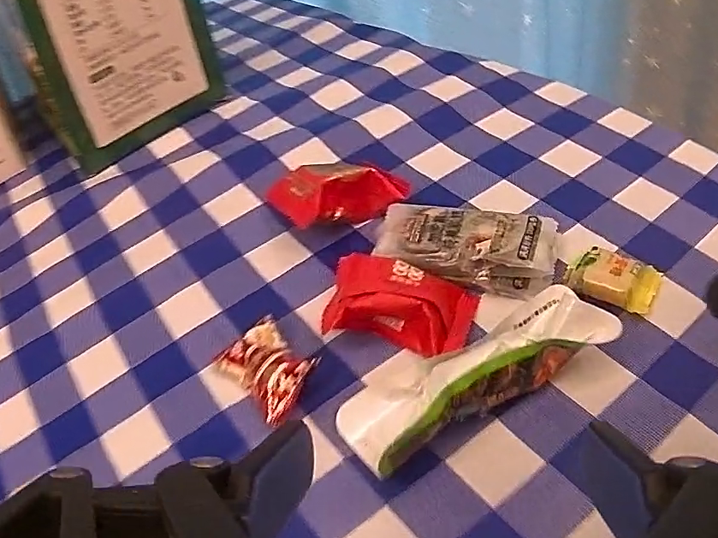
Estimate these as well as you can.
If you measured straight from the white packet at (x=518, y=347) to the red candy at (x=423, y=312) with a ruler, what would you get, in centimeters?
About 4.8 cm.
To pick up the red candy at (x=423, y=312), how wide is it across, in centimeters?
About 3.5 cm.
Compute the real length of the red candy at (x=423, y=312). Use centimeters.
About 6.2 cm.
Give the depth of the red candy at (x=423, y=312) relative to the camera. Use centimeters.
About 27.0 cm.
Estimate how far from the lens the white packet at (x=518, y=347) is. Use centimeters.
About 24.2 cm.
